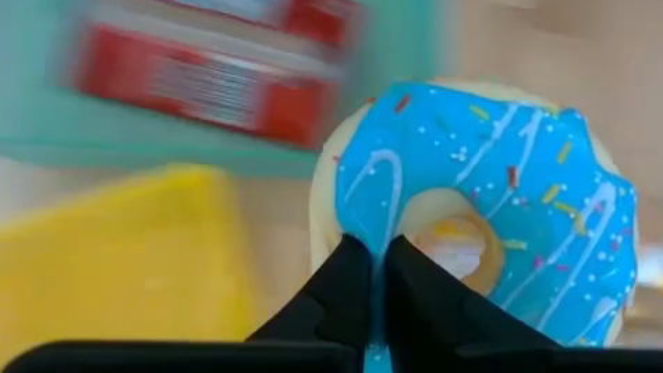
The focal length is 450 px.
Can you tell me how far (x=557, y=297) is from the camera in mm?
101

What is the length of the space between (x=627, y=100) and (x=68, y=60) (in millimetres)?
350

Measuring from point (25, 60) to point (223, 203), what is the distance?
0.497 ft

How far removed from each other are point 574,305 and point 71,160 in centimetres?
26.1

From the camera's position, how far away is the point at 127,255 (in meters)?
0.247

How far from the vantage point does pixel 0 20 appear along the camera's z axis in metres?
0.272

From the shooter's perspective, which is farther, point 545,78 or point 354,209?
point 545,78

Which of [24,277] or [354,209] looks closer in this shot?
[354,209]

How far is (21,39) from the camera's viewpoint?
0.887 feet

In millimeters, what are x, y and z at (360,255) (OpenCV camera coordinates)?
(6, 14, 92)

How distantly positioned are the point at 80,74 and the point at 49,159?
0.173ft

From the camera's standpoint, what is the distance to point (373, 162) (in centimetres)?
10.4

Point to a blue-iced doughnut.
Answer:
[479, 233]

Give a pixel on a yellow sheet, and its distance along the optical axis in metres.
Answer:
(60, 266), 0.242 metres

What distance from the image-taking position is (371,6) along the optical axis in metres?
0.291

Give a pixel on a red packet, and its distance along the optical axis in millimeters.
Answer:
(212, 59), 260 millimeters

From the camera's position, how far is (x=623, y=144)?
28.4 cm

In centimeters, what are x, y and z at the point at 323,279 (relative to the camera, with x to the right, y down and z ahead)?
(-0.1, 1.6, 7.9)

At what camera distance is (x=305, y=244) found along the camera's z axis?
26.0 centimetres

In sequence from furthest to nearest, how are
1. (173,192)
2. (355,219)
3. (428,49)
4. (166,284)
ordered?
(428,49) > (166,284) > (173,192) > (355,219)
